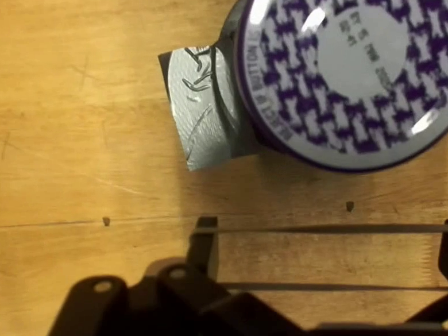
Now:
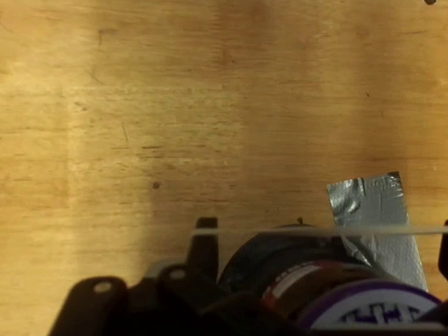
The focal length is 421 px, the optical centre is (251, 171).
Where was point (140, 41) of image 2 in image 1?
out of view
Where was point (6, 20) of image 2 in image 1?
out of view
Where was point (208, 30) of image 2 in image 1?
out of view
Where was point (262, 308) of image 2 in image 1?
on the gripper
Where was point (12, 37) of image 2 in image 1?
out of view
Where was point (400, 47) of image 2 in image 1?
out of view
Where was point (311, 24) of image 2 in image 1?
out of view
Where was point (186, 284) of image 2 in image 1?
on the gripper
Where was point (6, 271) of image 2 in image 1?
[2, 40]
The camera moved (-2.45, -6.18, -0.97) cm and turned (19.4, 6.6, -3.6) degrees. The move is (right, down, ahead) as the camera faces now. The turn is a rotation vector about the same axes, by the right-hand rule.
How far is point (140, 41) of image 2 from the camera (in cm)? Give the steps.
Match in image 1: out of view, so can't triangulate
Depth ≈ 26.6 cm
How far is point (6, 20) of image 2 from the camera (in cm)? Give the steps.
Match in image 1: out of view, so can't triangulate
Depth ≈ 26.0 cm
